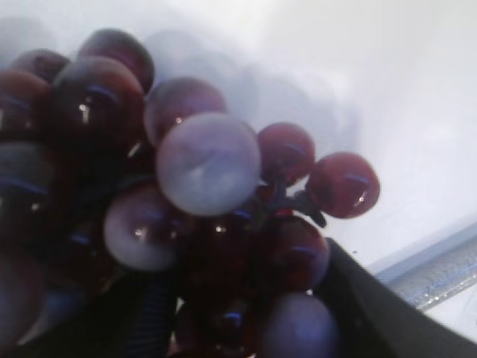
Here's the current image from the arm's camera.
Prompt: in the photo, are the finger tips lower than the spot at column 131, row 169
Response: Yes.

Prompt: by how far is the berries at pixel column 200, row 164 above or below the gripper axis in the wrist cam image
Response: 4.7 cm up.

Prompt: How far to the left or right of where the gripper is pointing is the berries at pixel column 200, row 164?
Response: 1.0 cm to the left.

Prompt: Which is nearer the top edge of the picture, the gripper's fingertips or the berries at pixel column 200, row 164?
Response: The berries at pixel column 200, row 164.

